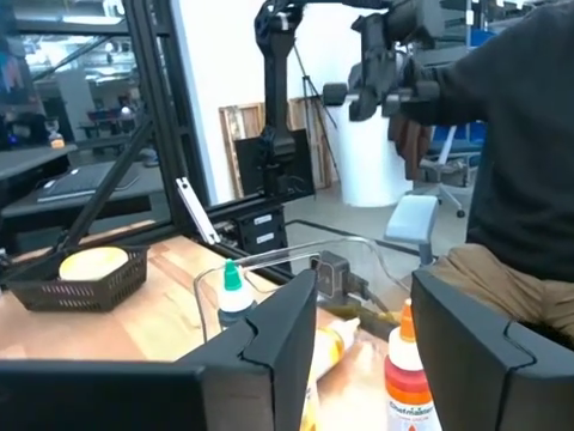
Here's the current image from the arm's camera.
Which of the spot at pixel (x=237, y=44) and the spot at pixel (x=92, y=261) is at the greater distance from the camera?
=> spot at pixel (x=237, y=44)
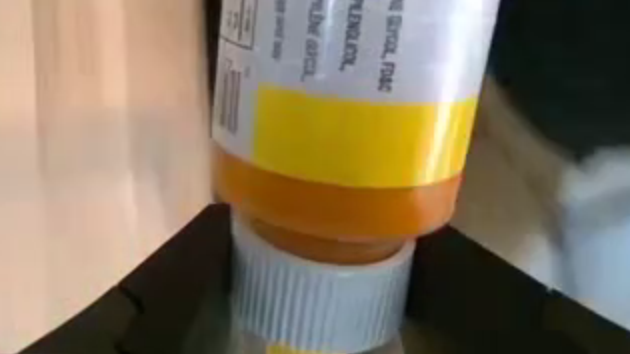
Which of the spot at pixel (x=99, y=287) and the spot at pixel (x=197, y=243) is at the greater distance from the camera?
=> spot at pixel (x=99, y=287)
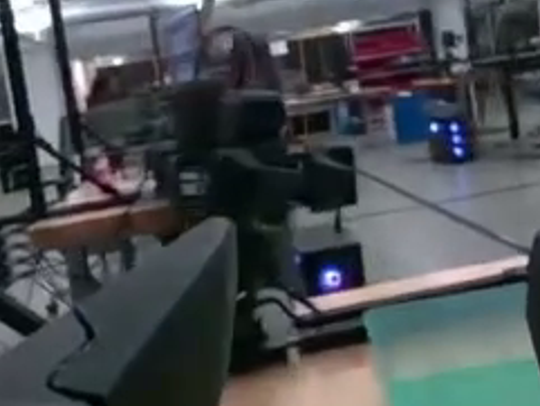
Which of the spot at pixel (x=395, y=99) and the spot at pixel (x=498, y=227) is at the greater distance from the camera?
=> spot at pixel (x=395, y=99)
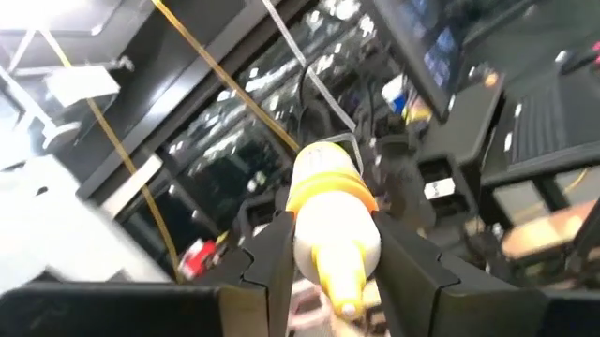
Which of the spot at pixel (x=164, y=279) and the spot at pixel (x=338, y=28) is at the greater distance from the camera?
=> spot at pixel (x=164, y=279)
